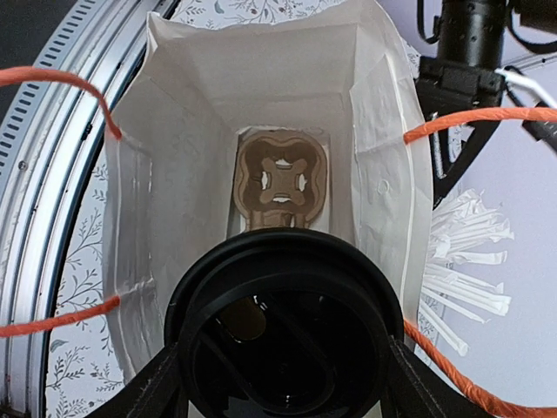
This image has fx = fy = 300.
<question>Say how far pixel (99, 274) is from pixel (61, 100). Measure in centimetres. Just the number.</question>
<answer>20.9</answer>
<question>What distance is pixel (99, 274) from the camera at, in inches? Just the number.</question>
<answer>11.1</answer>
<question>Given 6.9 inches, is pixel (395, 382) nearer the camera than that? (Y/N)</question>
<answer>Y.</answer>
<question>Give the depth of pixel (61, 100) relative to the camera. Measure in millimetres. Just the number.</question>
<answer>269</answer>
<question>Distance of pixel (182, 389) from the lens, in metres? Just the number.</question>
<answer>0.084</answer>
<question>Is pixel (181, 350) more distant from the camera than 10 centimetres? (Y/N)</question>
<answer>N.</answer>
